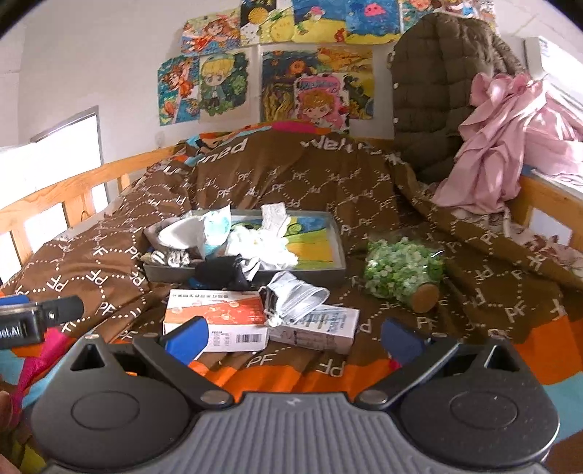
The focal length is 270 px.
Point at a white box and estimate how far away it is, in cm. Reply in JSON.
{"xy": [328, 328], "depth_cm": 32.4}
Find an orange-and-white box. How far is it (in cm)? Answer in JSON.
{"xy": [233, 315], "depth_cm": 32.4}
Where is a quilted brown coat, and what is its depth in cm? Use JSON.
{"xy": [436, 59], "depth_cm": 62.1}
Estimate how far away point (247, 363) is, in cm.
30.8
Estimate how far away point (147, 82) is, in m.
1.092
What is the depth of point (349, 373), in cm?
27.8
